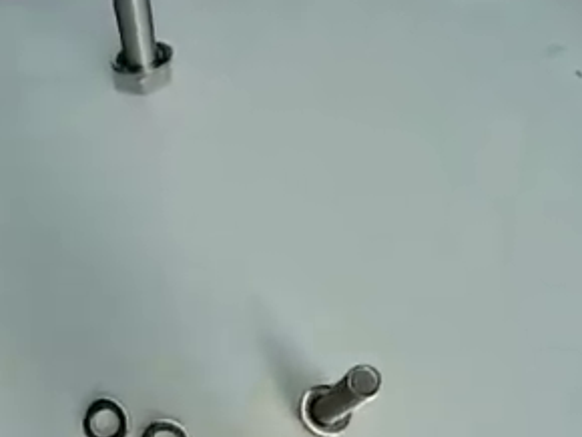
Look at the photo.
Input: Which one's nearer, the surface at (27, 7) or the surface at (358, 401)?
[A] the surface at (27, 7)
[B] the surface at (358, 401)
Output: [B] the surface at (358, 401)
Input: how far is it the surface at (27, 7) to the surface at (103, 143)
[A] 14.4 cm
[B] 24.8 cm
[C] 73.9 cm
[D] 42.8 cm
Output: [B] 24.8 cm
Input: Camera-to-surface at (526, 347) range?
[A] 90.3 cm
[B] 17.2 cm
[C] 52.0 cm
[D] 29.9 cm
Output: [B] 17.2 cm
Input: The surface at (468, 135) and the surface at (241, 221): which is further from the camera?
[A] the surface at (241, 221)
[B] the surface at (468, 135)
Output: [B] the surface at (468, 135)
